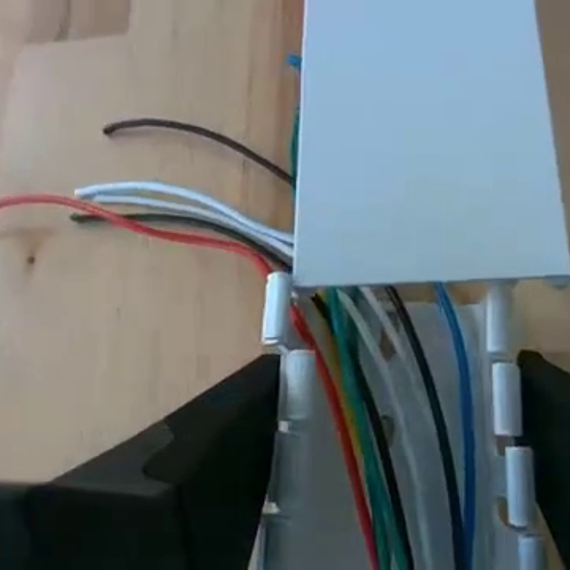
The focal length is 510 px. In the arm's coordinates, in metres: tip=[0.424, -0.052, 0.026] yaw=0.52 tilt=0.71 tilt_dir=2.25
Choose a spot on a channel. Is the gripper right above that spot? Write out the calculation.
Channel: at (285, 380)
Where the gripper would land: (395, 390)
Error right in the image ≈ -0.020 m
Error up in the image ≈ -0.002 m
Image right, in the arm's axes = (cos(yaw), sin(yaw)) = (cos(0.52), sin(0.52)) = (0.868, 0.497)
Image up, in the arm's axes = (-sin(yaw), cos(yaw)) = (-0.497, 0.868)
Move = error right × image right + error up × image up = -0.020 × (0.868, 0.497) + (-0.002) × (-0.497, 0.868) = (-0.016, -0.012) m
Goal = tip + move = (0.424, -0.052) + (-0.016, -0.012) = (0.408, -0.064) m
Distance to move = √((-0.016)² + (-0.012)²) = 0.02000 m
Lined up (within 0.02 m)? 0.02000 ≥ 0.02, so no
